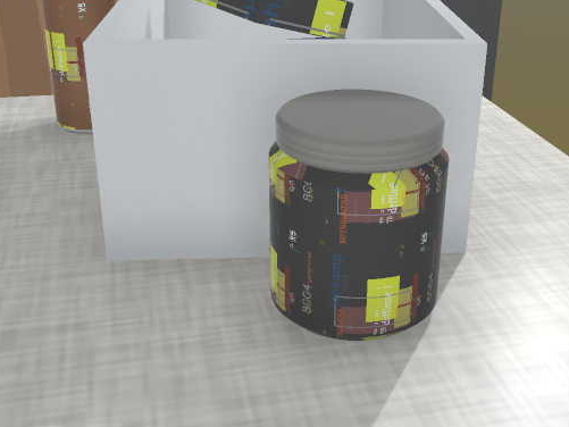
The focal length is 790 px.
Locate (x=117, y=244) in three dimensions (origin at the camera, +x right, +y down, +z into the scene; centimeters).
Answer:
(-9.0, 1.7, 43.7)

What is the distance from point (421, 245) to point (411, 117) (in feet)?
0.189

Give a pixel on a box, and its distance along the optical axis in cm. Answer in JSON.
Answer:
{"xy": [270, 1], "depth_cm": 52.5}

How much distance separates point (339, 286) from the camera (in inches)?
13.85

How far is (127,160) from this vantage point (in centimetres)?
41.6

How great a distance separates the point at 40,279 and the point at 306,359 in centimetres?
15.5

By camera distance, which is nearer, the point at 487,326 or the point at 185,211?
the point at 487,326

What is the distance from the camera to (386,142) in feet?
1.070

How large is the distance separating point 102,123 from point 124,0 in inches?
4.60

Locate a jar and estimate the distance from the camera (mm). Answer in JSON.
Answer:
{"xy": [357, 211], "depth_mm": 334}

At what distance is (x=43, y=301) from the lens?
404 mm

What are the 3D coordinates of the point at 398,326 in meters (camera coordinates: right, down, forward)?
(0.052, 0.052, 0.364)

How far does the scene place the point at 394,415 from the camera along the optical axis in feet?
1.057

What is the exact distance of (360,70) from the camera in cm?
39.9

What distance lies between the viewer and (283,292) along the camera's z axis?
0.374 metres

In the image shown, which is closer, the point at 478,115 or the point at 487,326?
the point at 487,326

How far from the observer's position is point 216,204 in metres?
0.429

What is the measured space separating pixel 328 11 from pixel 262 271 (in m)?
0.221

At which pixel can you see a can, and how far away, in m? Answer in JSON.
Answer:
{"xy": [72, 21], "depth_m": 0.581}
